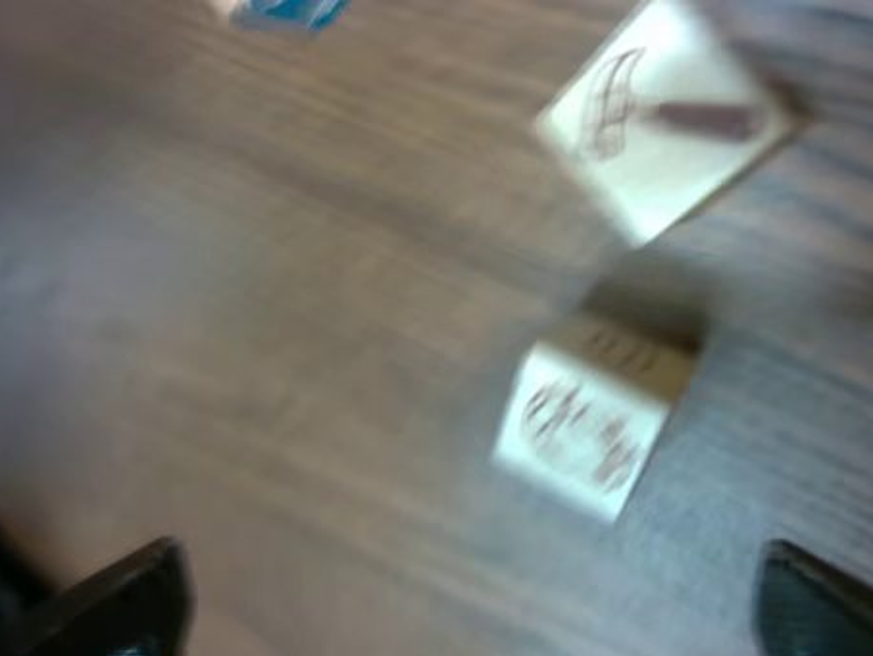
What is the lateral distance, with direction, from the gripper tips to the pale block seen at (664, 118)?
3.2 centimeters right.
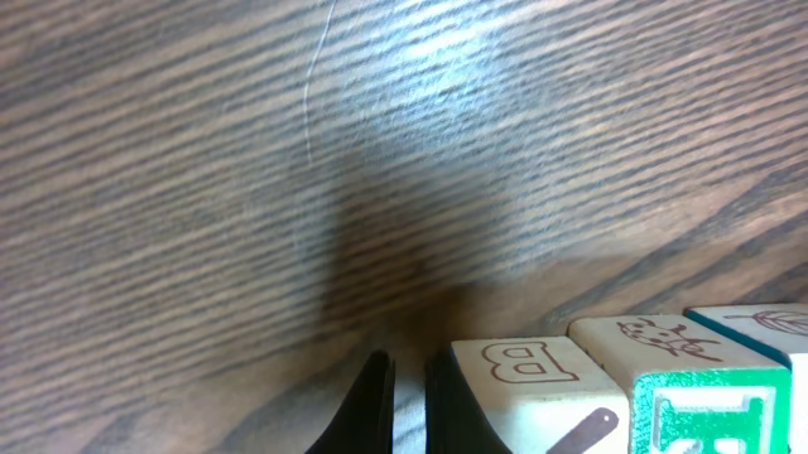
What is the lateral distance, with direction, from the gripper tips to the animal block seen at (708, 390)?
5.7 centimeters right.
